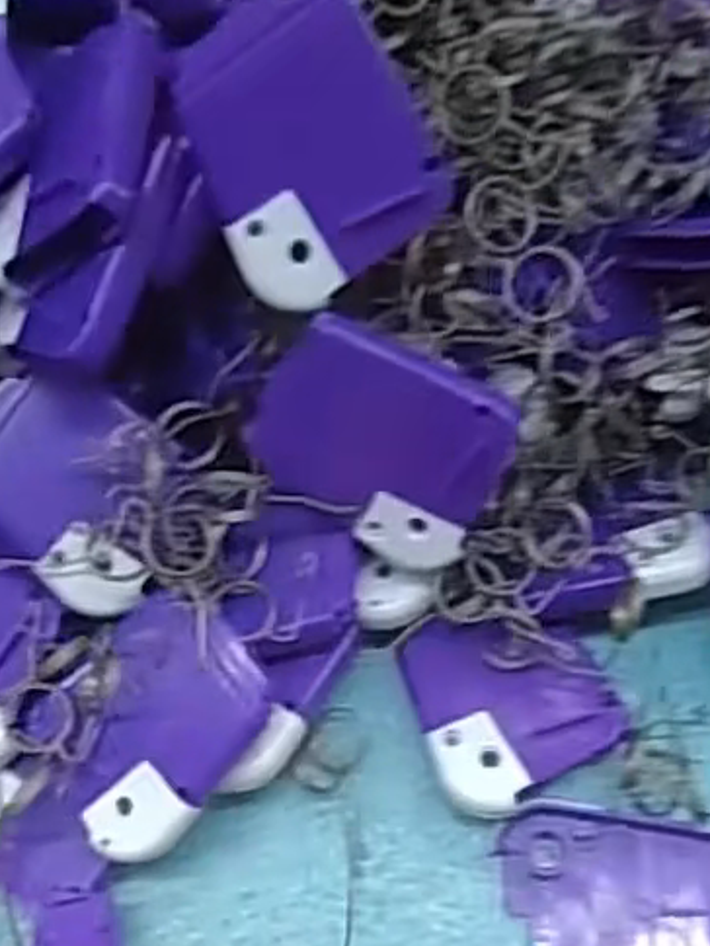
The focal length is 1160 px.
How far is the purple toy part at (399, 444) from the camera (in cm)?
29.0
